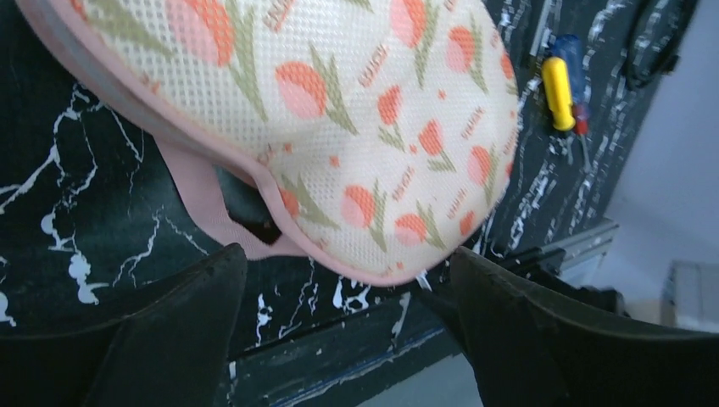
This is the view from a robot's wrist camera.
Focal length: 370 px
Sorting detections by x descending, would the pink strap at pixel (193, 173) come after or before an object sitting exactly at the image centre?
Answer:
after
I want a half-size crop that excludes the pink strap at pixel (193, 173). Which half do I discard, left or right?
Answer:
left
